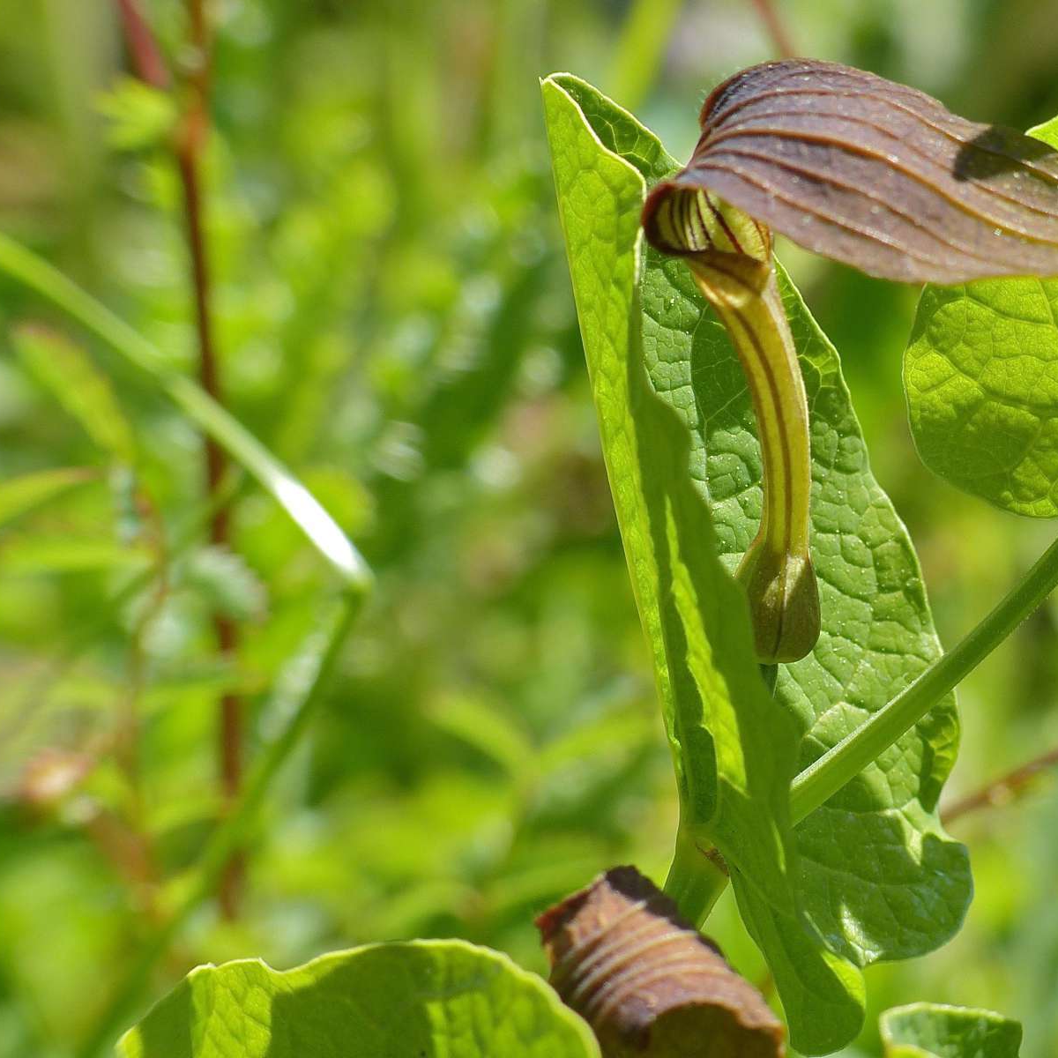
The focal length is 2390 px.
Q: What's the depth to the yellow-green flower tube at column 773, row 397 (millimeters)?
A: 123
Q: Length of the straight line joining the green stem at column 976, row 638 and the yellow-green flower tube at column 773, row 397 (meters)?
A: 0.016
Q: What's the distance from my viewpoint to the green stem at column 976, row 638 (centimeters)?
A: 12.2
